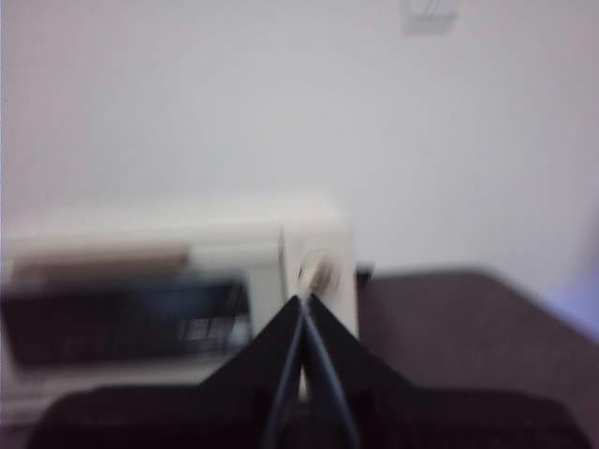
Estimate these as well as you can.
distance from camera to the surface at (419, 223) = 80 cm
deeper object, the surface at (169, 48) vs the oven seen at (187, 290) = The surface at (169, 48)
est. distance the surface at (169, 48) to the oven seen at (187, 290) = 47 cm
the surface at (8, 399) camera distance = 39 cm
